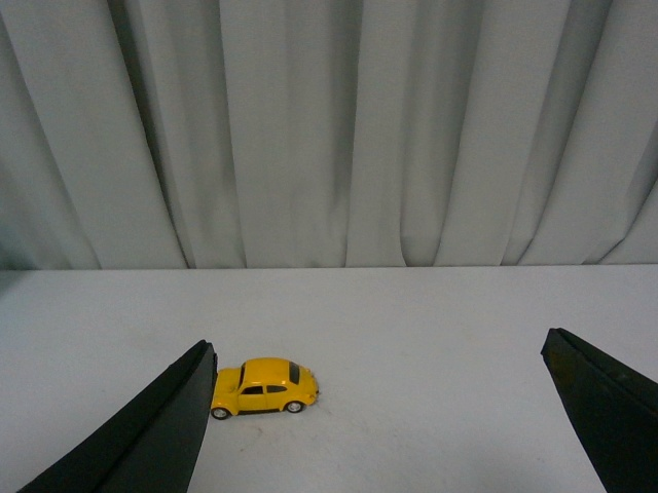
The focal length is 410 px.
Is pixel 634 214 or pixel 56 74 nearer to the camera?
pixel 56 74

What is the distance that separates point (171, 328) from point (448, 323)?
340mm

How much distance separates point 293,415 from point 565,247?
446mm

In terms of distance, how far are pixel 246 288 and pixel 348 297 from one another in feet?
0.466

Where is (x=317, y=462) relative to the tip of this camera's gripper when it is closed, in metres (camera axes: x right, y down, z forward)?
(-0.018, 0.158, 0.247)

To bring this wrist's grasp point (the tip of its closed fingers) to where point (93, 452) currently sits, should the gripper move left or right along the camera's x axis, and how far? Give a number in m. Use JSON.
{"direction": "left", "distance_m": 0.045}

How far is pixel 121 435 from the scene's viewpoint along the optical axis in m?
0.068

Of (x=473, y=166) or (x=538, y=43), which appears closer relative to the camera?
(x=538, y=43)

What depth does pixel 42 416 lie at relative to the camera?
395 millimetres

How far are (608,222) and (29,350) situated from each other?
739mm

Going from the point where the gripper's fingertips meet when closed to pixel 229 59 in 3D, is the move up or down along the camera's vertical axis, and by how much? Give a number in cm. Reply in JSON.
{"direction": "up", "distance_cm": 22.2}

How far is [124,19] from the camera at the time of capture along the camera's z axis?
0.429 meters

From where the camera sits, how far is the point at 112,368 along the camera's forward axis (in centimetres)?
44.6

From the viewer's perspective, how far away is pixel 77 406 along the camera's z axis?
40.4 cm

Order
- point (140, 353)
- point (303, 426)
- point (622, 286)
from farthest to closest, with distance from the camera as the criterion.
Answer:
point (622, 286) → point (140, 353) → point (303, 426)

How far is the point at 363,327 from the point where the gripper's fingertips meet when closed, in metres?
0.404

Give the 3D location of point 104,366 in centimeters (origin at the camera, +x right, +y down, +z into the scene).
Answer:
(-24.9, 12.7, 44.9)

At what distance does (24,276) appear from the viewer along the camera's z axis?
60.0cm

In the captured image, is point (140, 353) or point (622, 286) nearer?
point (140, 353)

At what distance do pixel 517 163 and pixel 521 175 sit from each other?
0.059 ft

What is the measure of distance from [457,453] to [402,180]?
31.0 centimetres

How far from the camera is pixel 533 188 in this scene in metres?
0.528

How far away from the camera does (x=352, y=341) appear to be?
47.7 centimetres

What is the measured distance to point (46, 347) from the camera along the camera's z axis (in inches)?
18.62

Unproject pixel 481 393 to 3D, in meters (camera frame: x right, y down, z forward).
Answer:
(0.153, 0.143, 0.409)

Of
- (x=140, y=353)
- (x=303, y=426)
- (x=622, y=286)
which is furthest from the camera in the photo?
(x=622, y=286)

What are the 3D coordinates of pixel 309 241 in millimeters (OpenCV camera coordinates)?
(-27, -13, 575)
